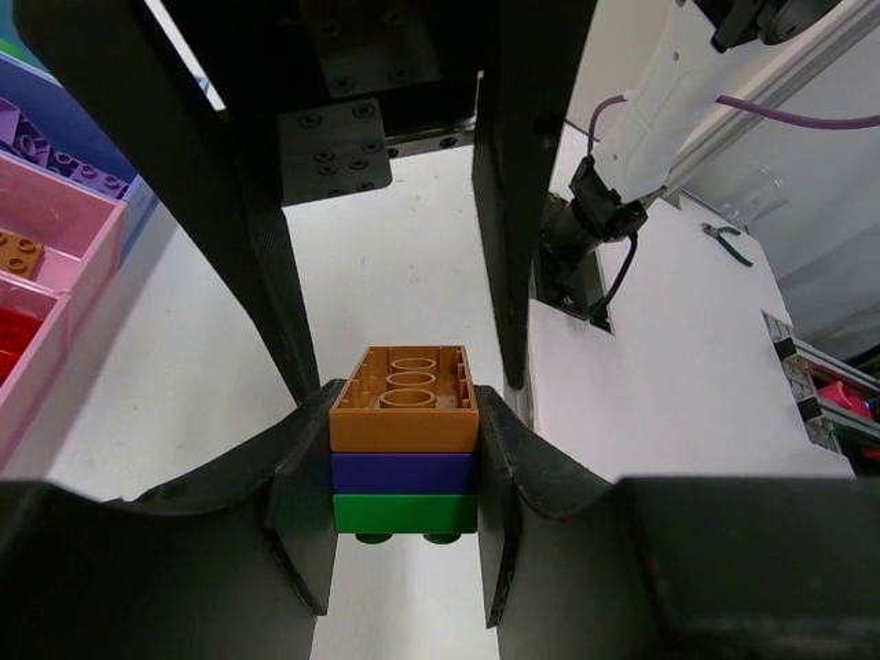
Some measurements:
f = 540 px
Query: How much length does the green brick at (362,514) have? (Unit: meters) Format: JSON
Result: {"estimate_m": 0.03}
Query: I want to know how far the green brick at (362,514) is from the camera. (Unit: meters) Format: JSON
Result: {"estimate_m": 0.12}
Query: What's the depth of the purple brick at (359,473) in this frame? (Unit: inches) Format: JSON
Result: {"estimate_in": 5}
